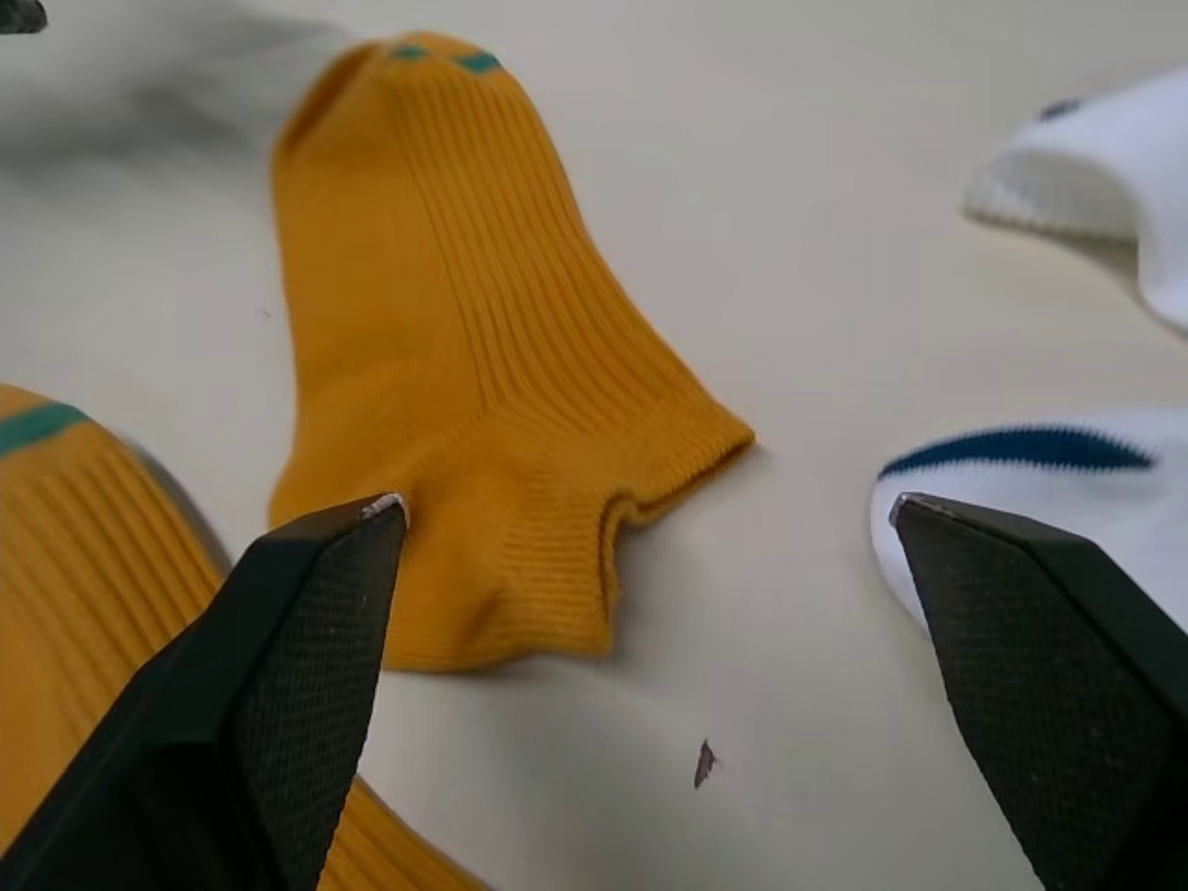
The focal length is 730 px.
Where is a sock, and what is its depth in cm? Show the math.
Pixel: (485, 379)
Edge pixels: (278, 486), (606, 266)
Size in pixels = sqrt((606 - 278)^2 + (486 - 266)^2) = 395 px
Actual size ≈ 9.7 cm
Distance from the camera = focal length * actual size / size in pixels = 730 * 9.7 / 395 = 17.9 cm
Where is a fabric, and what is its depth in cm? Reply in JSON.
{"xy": [1096, 167], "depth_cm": 18.2}
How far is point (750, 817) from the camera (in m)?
0.12
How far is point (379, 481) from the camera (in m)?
0.16
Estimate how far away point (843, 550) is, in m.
0.14
